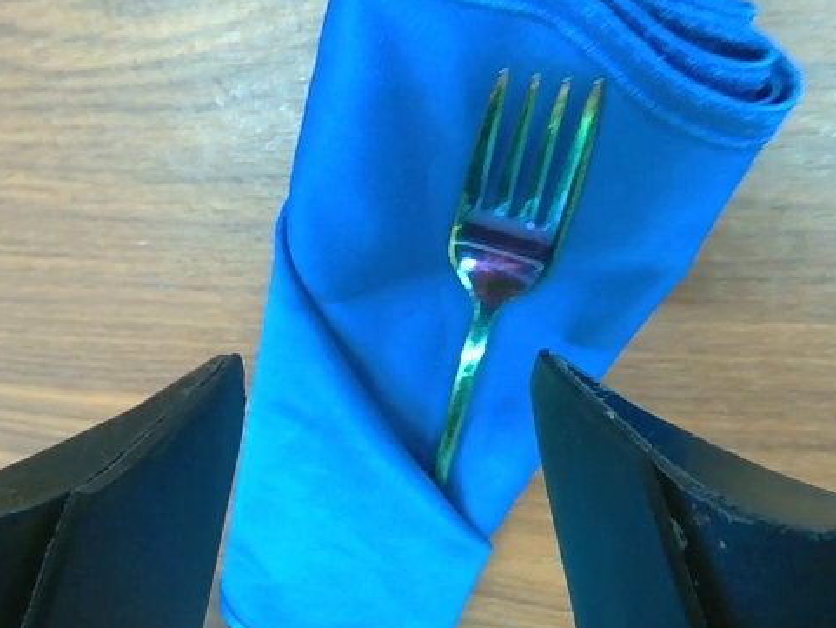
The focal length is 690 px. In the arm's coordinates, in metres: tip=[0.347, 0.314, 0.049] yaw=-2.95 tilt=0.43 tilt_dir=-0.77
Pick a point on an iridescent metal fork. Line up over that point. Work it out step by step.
Iridescent metal fork: pixel (508, 232)
Spot straight below the gripper: (408, 321)
Gap right in the image ≈ 0.023 m
Gap up in the image ≈ 0.028 m
Image right, in the arm's axes = (cos(yaw), sin(yaw)) = (cos(-2.95), sin(-2.95)) = (-0.982, -0.190)
Image up, in the arm's axes = (-sin(yaw), cos(yaw)) = (0.190, -0.982)
Move = gap right · image right + gap up · image up = 0.023 · (-0.982, -0.190) + 0.028 · (0.190, -0.982) = (-0.017, -0.032) m
Target = tip + move = (0.347, 0.314) + (-0.017, -0.032) = (0.330, 0.282) m
Length of the move = √((-0.017)² + (-0.032)²) = 0.036 m
Lined up to begin with (within 0.02 m)? 0.036 ≥ 0.02, so no
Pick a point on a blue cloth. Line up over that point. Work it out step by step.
Blue cloth: pixel (353, 562)
Spot straight below the gripper: (408, 321)
Gap right in the image ≈ -0.017 m
Gap up in the image ≈ -0.095 m
Image right, in the arm's axes = (cos(yaw), sin(yaw)) = (cos(-2.95), sin(-2.95)) = (-0.982, -0.190)
Image up, in the arm's axes = (-sin(yaw), cos(yaw)) = (0.190, -0.982)
Move = gap right · image right + gap up · image up = -0.017 · (-0.982, -0.190) + (-0.095) · (0.190, -0.982) = (-0.001, 0.097) m
Target = tip + move = (0.347, 0.314) + (-0.001, 0.097) = (0.346, 0.411) m
Length of the move = √((-0.001)² + 0.097²) = 0.097 m
Lined up to begin with (within 0.02 m)? 0.097 ≥ 0.02, so no
